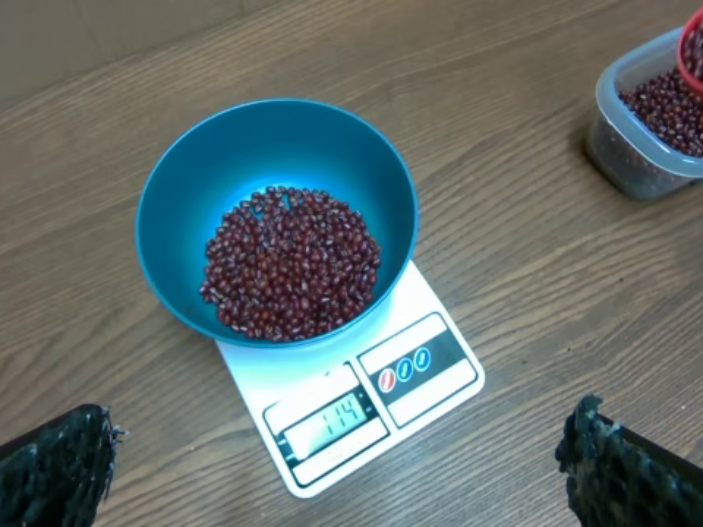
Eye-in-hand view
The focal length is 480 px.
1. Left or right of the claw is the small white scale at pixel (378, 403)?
right
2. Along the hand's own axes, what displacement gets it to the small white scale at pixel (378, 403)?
right 2.3 cm, then down 15.2 cm, then forward 17.5 cm
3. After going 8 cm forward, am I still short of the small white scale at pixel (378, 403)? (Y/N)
Y
